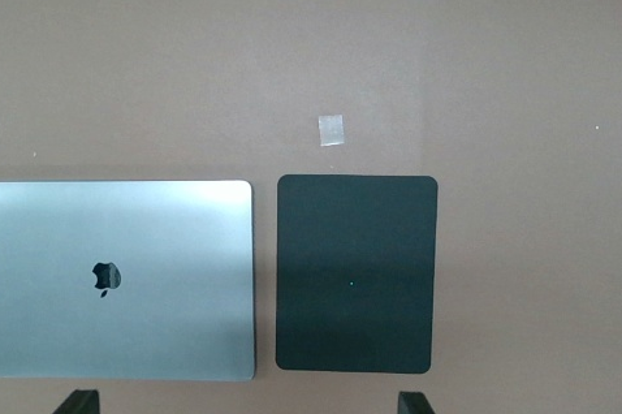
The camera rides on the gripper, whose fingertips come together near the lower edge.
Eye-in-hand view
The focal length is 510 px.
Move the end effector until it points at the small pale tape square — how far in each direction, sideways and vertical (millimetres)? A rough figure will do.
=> 60 millimeters right, 120 millimeters up
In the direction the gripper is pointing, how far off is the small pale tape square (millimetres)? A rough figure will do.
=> 362 millimeters
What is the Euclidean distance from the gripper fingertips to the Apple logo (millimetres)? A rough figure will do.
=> 402 millimeters
